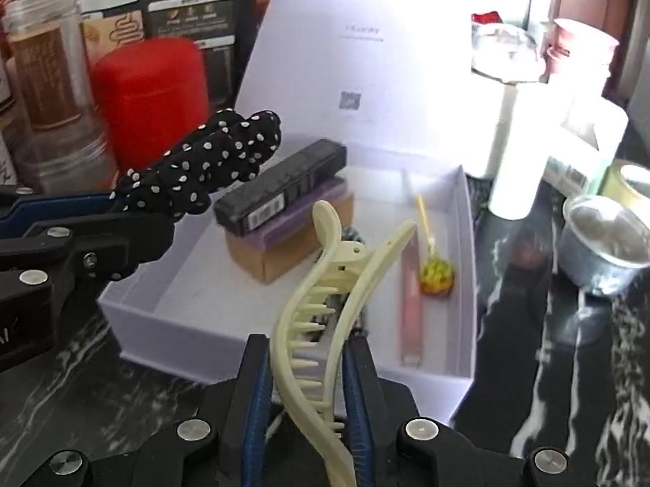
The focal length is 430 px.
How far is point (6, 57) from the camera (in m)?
0.262
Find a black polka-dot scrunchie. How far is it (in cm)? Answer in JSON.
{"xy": [230, 148], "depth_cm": 15.8}
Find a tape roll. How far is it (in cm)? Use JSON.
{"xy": [633, 189], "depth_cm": 34.6}
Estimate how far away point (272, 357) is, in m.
0.110
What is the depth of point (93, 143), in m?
0.284
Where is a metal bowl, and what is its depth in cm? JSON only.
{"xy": [594, 247], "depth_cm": 27.5}
